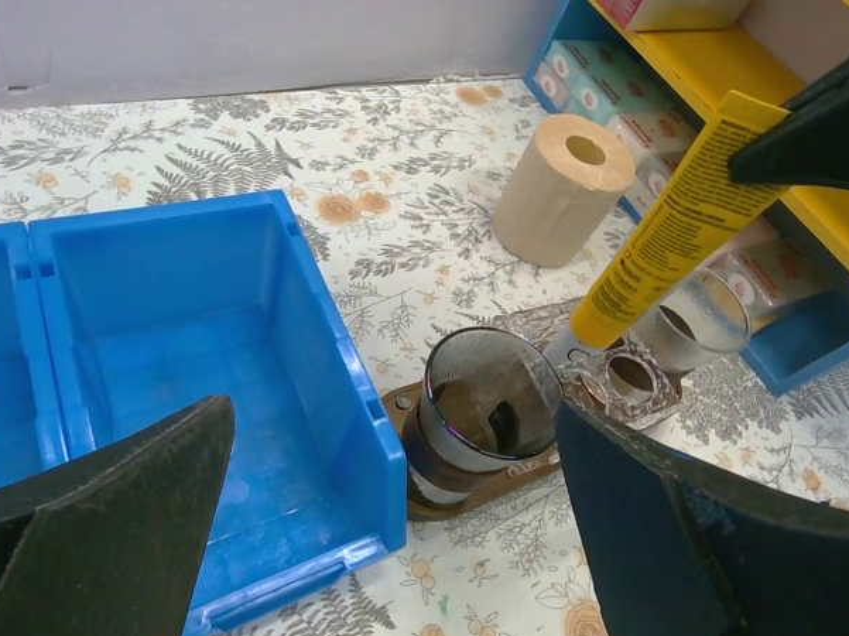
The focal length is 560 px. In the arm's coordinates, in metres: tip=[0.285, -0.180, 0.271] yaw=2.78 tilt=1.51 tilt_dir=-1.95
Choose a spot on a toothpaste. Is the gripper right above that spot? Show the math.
Toothpaste: pixel (673, 226)
Spot straight below the gripper: (299, 578)
Offset right in the picture ~ 0.118 m
Offset up in the picture ~ 0.103 m
Picture right, in the arm's axes = (cos(yaw), sin(yaw)) = (cos(2.78), sin(2.78)) = (-0.935, 0.354)
Picture up, in the arm's axes = (-sin(yaw), cos(yaw)) = (-0.354, -0.935)
Move = offset right * picture right + offset up * picture up = 0.118 * (-0.935, 0.354) + 0.103 * (-0.354, -0.935) = (-0.147, -0.055) m
New position = tip + move = (0.285, -0.180) + (-0.147, -0.055) = (0.138, -0.235) m
Length of the move = sqrt((-0.147)**2 + (-0.055)**2) = 0.157 m
Lined up (within 0.02 m)? 0.157 >= 0.02, so no
